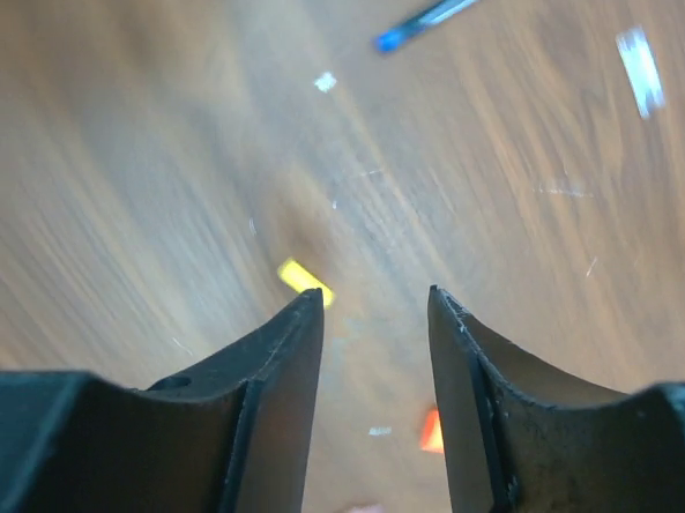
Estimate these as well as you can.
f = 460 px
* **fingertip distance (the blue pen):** 18.4 cm
